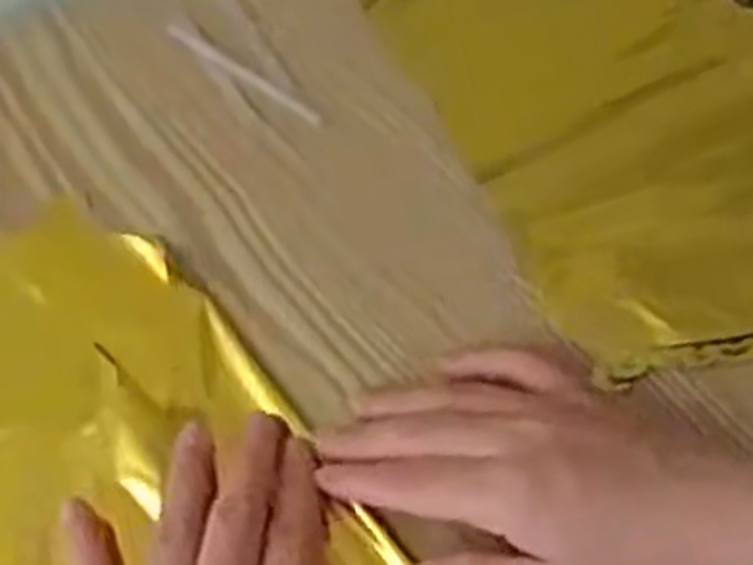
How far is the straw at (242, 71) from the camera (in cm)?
48.8
